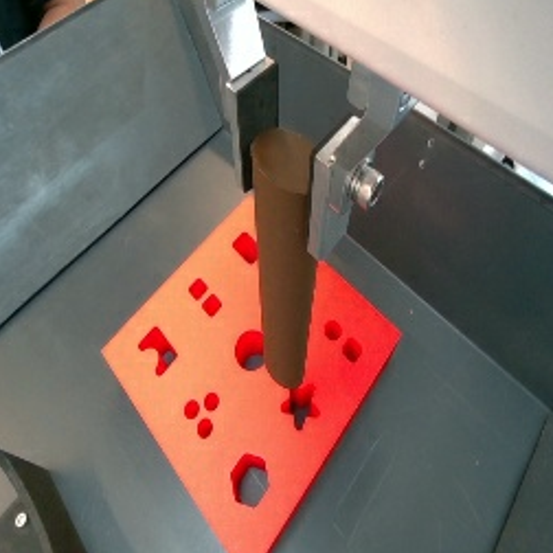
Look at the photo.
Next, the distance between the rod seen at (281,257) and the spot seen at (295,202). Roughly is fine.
27 mm
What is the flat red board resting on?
The red board is resting on a dark grey surface.
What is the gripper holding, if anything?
The gripper is holding a long brown rod between its two metal fingers.
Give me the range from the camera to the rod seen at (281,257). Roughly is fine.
156 mm
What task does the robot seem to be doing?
It seems to be trying to insert a peg into a matching hole in a board.
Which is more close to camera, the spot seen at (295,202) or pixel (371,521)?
The spot seen at (295,202)
